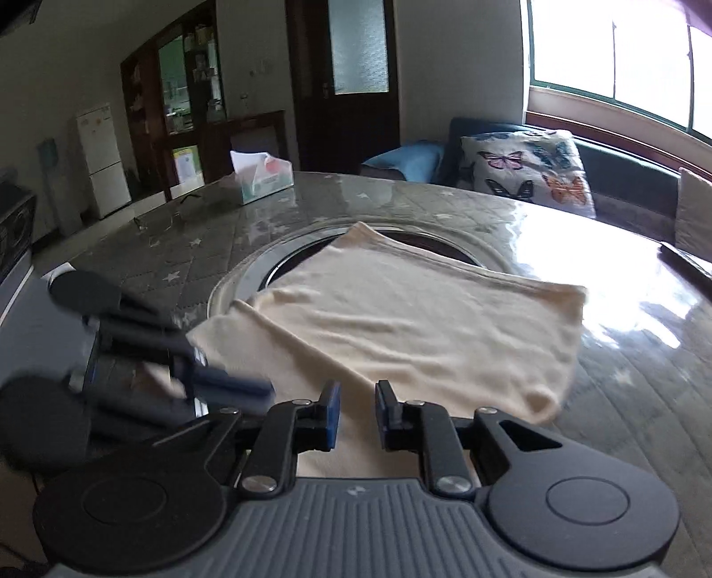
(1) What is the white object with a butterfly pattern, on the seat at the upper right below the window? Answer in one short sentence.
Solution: It is a cushion.
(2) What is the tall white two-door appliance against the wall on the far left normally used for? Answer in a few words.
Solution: Keeping food cold
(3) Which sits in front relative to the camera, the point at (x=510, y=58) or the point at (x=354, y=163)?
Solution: point at (x=510, y=58)
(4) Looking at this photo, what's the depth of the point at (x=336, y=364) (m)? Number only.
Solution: 0.21
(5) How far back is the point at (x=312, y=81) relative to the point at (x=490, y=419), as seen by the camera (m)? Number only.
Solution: 2.08
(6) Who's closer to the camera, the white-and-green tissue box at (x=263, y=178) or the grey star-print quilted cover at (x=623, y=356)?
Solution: grey star-print quilted cover
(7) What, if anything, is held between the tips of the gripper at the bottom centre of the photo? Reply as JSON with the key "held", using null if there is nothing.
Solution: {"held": null}
